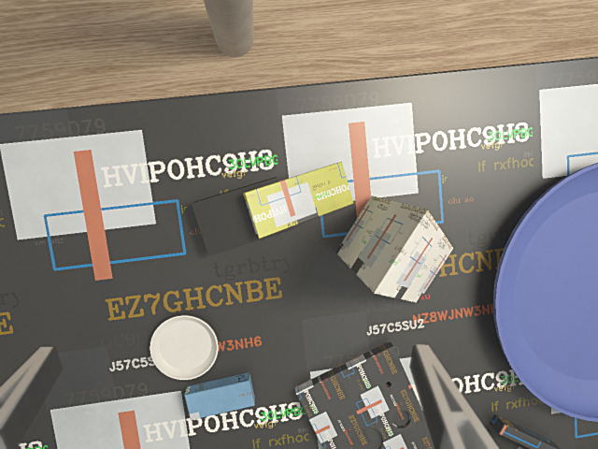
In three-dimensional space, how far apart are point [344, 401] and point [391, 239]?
~20.9 centimeters
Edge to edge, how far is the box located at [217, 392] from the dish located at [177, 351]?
~1.0 centimeters
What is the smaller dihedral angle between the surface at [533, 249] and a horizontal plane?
~0 degrees
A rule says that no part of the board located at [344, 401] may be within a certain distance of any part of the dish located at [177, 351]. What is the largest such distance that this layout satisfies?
~8.6 centimeters
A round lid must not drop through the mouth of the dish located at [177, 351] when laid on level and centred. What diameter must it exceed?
~6.1 centimeters
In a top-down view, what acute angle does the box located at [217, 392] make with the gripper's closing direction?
~11 degrees
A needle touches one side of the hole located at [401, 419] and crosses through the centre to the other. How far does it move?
~2.0 centimeters
